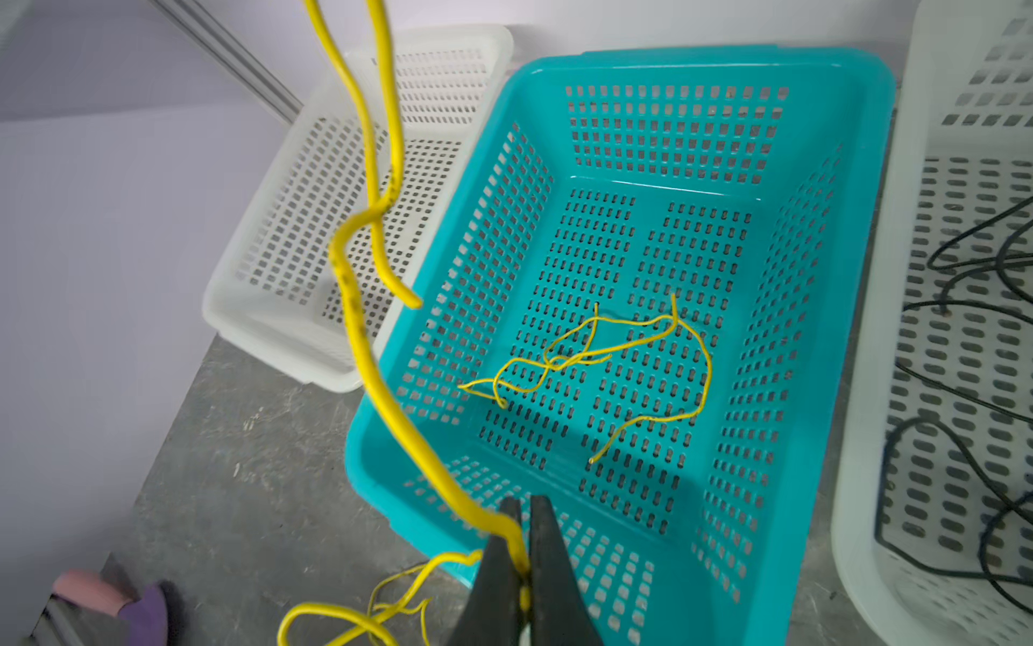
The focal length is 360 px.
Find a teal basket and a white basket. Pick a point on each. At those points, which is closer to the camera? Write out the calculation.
Teal basket: at (683, 171), depth ≈ 32.2 cm
White basket: at (270, 294), depth ≈ 42.3 cm
Comparison: 32.2 < 42.3
Closer to the camera: teal basket
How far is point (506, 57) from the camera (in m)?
0.335
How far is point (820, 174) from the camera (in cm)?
23.2
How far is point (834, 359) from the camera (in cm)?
17.2
